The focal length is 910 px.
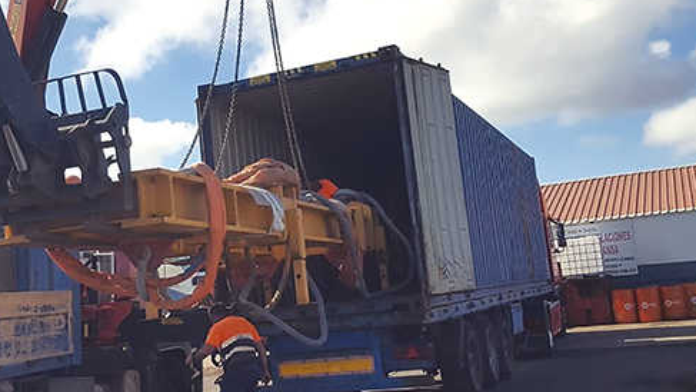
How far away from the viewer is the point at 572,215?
32965 mm

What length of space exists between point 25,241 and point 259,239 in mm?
2179

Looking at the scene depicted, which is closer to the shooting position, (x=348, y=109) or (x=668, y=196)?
(x=348, y=109)

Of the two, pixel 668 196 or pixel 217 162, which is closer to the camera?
pixel 217 162

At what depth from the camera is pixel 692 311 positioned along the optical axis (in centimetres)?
2732

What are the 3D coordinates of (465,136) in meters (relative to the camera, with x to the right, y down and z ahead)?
(1.54, -0.79, 12.36)

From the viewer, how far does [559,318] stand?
20972 millimetres

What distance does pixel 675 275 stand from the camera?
97.3 ft

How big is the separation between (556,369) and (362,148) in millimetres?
5370

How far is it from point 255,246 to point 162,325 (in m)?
2.07

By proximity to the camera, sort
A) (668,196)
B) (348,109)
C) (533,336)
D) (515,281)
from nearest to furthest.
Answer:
(348,109), (515,281), (533,336), (668,196)

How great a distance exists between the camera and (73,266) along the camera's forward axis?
7143 mm

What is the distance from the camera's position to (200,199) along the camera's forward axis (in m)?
7.03

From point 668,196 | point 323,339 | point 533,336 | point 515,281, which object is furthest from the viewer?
point 668,196

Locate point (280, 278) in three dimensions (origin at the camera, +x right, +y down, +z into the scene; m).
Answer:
(-0.74, 0.90, 9.96)

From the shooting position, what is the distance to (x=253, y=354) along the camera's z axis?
874 centimetres

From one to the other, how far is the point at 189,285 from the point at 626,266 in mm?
21840

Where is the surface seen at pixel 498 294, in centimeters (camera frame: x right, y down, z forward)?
(215, 141, 1353)

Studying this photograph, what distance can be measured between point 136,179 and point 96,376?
3.33 meters

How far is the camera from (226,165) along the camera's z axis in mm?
11010

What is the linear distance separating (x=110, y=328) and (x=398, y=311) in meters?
3.07

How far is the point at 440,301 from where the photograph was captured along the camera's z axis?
1033 centimetres

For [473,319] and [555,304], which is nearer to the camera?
[473,319]
